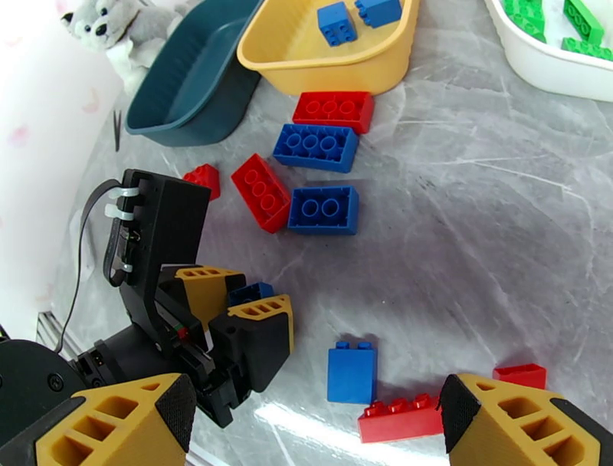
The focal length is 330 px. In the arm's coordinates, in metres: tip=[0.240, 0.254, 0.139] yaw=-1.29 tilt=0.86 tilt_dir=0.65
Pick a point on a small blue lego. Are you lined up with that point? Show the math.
Small blue lego: at (352, 368)
Where the gripper would land, going straight down: (394, 359)
Error right in the picture ≈ -0.026 m
Error up in the picture ≈ -0.004 m
Picture right, in the arm's axes = (cos(yaw), sin(yaw)) = (cos(-1.29), sin(-1.29)) = (0.277, -0.961)
Picture up, in the arm's axes = (-sin(yaw), cos(yaw)) = (0.961, 0.277)
Move = error right × picture right + error up × picture up = -0.026 × (0.277, -0.961) + (-0.004) × (0.961, 0.277) = (-0.011, 0.024) m
New position = tip + move = (0.240, 0.254) + (-0.011, 0.024) = (0.229, 0.278) m
Length of the move = √((-0.011)² + 0.024²) = 0.026 m
Lined up (within 0.02 m)? 0.026 ≥ 0.02, so no
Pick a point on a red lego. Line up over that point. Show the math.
Red lego: at (332, 109)
Where the gripper would land, going straight down: (394, 359)
Error right in the picture ≈ -0.033 m
Error up in the picture ≈ 0.202 m
Picture right, in the arm's axes = (cos(yaw), sin(yaw)) = (cos(-1.29), sin(-1.29)) = (0.277, -0.961)
Picture up, in the arm's axes = (-sin(yaw), cos(yaw)) = (0.961, 0.277)
Move = error right × picture right + error up × picture up = -0.033 × (0.277, -0.961) + 0.202 × (0.961, 0.277) = (0.185, 0.088) m
New position = tip + move = (0.240, 0.254) + (0.185, 0.088) = (0.425, 0.342) m
Length of the move = √(0.185² + 0.088²) = 0.205 m
Lined up before moving (within 0.02 m)? 0.205 ≥ 0.02, so no
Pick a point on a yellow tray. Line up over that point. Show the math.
Yellow tray: at (283, 46)
Where the gripper would land, going straight down: (394, 359)
Error right in the picture ≈ -0.086 m
Error up in the picture ≈ 0.316 m
Picture right, in the arm's axes = (cos(yaw), sin(yaw)) = (cos(-1.29), sin(-1.29)) = (0.277, -0.961)
Picture up, in the arm's axes = (-sin(yaw), cos(yaw)) = (0.961, 0.277)
Move = error right × picture right + error up × picture up = -0.086 × (0.277, -0.961) + 0.316 × (0.961, 0.277) = (0.280, 0.170) m
New position = tip + move = (0.240, 0.254) + (0.280, 0.170) = (0.520, 0.424) m
Length of the move = √(0.280² + 0.170²) = 0.328 m
Lined up before moving (within 0.02 m)? 0.328 ≥ 0.02, so no
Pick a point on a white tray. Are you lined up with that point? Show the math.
White tray: at (556, 70)
Where the gripper would land, going straight down: (394, 359)
Error right in the picture ≈ 0.163 m
Error up in the picture ≈ 0.188 m
Picture right, in the arm's axes = (cos(yaw), sin(yaw)) = (cos(-1.29), sin(-1.29)) = (0.277, -0.961)
Picture up, in the arm's axes = (-sin(yaw), cos(yaw)) = (0.961, 0.277)
Move = error right × picture right + error up × picture up = 0.163 × (0.277, -0.961) + 0.188 × (0.961, 0.277) = (0.226, -0.105) m
New position = tip + move = (0.240, 0.254) + (0.226, -0.105) = (0.466, 0.149) m
Length of the move = √(0.226² + (-0.105)²) = 0.249 m
Lined up (within 0.02 m)? 0.249 ≥ 0.02, so no
